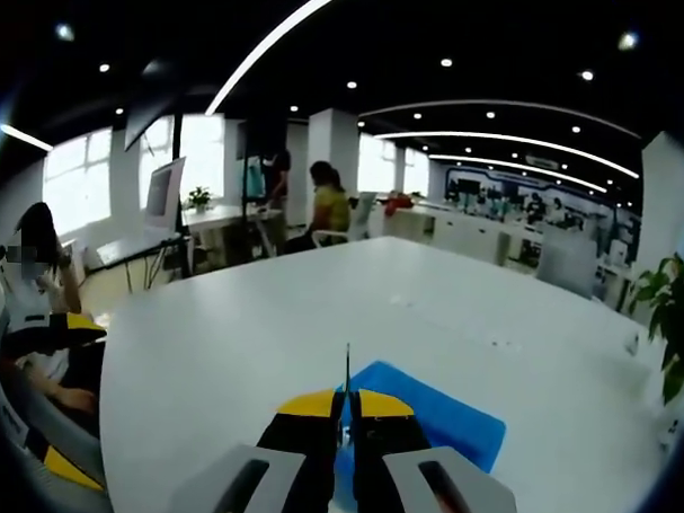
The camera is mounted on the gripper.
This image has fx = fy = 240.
the point at (339,344) camera distance: 1.2 feet.
depth at the point at (447,299): 1.7 feet.
greater camera distance (the point at (211,146), the point at (211,239)): The point at (211,146).
Distance (the point at (357,147), the point at (339,344)): 14.7 feet.
the point at (357,147) depth value: 13.9 feet.
farther of the point at (302,156) and the point at (176,326): The point at (302,156).
Euclidean the point at (176,326)–the point at (447,299): 2.0 feet.
